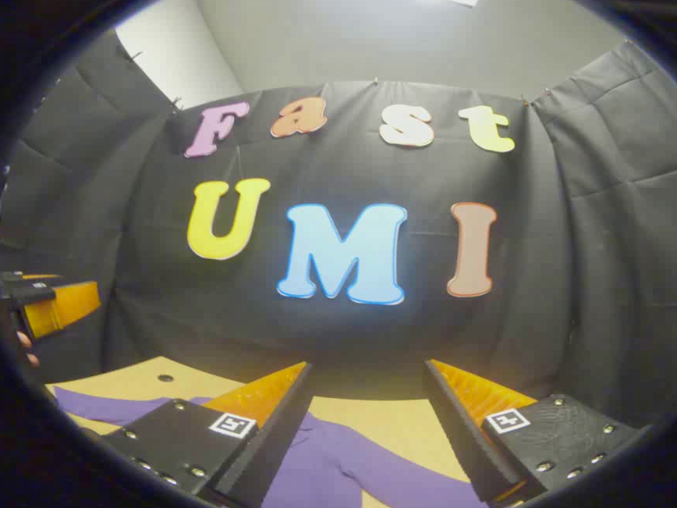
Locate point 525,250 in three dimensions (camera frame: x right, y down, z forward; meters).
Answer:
(0.568, -0.012, 0.613)

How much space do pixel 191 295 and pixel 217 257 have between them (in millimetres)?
180

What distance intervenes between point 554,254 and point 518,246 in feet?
0.46

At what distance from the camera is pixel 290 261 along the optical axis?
701mm

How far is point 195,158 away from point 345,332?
96.4cm

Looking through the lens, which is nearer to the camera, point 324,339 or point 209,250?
point 324,339

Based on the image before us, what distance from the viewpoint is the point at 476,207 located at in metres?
0.66

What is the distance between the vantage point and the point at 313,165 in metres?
0.77

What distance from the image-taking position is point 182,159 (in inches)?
34.74

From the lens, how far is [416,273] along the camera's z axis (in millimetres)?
652

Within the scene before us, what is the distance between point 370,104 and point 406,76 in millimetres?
1464

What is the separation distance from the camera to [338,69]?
1.72m

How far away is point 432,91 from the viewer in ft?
2.63

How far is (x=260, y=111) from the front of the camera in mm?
889

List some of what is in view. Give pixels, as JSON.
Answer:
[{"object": "garment", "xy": [327, 470]}]

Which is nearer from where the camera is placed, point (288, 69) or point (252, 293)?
point (252, 293)

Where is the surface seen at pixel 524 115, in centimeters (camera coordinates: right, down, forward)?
(74.1, -65.2, 66.1)

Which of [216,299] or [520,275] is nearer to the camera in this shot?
[520,275]
